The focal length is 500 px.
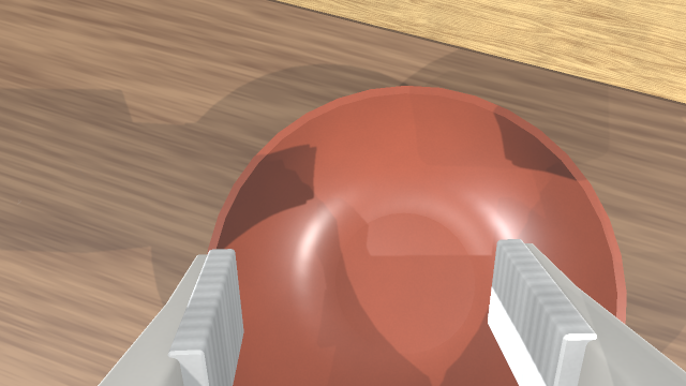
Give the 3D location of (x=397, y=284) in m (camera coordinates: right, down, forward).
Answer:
(0.023, 0.039, 0.215)

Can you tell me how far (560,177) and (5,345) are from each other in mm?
255

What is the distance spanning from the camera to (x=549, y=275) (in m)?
0.106

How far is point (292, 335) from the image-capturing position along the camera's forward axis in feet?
0.684

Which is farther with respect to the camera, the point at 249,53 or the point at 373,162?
the point at 249,53

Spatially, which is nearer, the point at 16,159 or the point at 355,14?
the point at 16,159

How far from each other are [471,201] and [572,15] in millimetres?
843

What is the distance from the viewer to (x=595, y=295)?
0.585ft

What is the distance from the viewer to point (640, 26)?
887 millimetres

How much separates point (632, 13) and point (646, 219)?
85.0 cm

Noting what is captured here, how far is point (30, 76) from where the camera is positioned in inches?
9.85

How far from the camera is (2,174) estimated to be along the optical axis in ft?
0.806

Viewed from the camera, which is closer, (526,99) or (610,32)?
(526,99)

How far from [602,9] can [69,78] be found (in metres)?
0.927

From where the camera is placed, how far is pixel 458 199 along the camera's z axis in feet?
0.702

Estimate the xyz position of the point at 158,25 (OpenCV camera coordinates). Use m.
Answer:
(-0.091, -0.082, 0.246)

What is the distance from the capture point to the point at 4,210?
24.3cm

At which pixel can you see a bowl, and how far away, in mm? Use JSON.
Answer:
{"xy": [401, 239], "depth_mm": 217}
